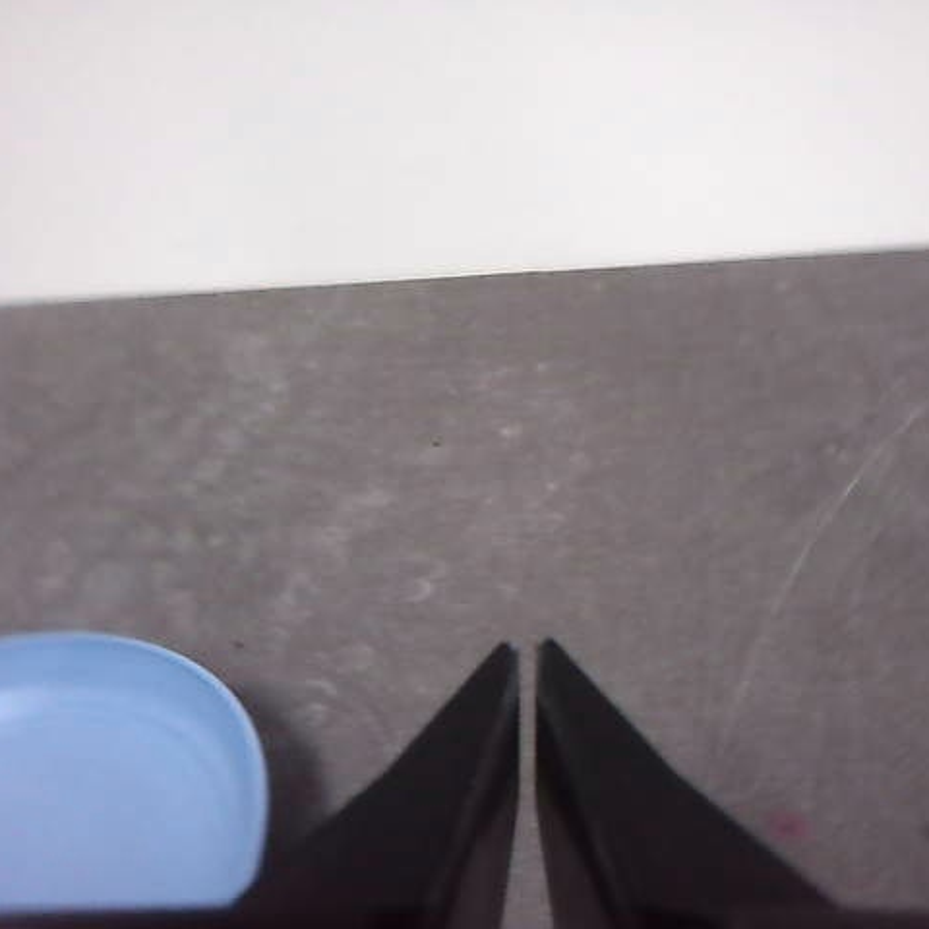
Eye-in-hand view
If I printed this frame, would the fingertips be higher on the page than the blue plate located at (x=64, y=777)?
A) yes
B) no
A
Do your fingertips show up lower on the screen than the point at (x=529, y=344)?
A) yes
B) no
A
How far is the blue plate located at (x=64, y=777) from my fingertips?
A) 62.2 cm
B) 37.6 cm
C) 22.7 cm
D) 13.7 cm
C
